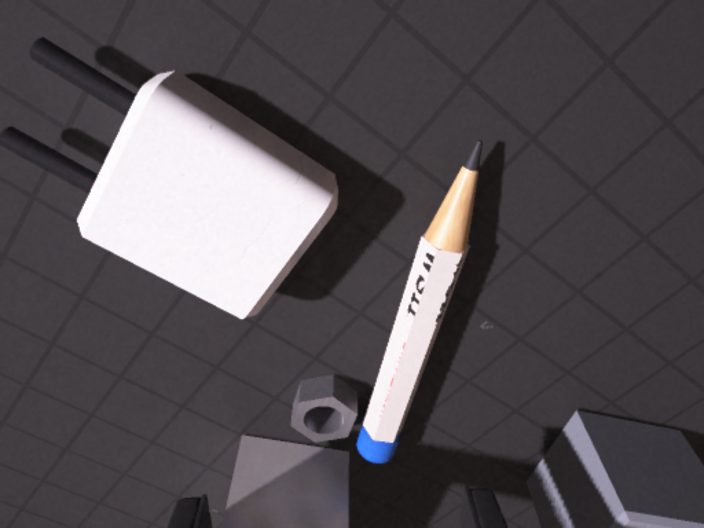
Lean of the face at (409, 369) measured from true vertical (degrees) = 90
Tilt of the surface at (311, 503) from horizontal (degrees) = 90
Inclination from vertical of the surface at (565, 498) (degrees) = 0
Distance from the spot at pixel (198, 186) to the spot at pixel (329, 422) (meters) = 0.08
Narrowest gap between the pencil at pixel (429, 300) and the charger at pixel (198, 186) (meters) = 0.02
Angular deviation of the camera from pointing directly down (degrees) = 32
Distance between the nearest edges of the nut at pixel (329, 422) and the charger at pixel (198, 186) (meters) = 0.03
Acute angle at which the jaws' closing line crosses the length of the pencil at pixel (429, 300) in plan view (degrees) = 79
